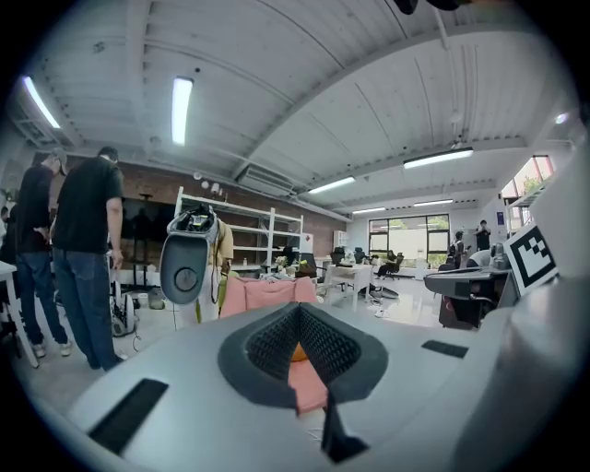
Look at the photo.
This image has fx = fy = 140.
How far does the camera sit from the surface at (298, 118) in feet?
5.3 feet

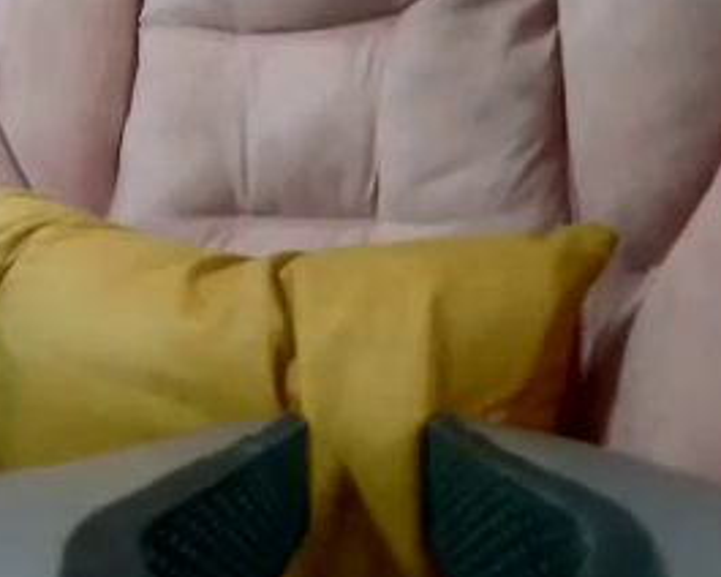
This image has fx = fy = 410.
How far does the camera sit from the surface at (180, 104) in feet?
0.9 feet

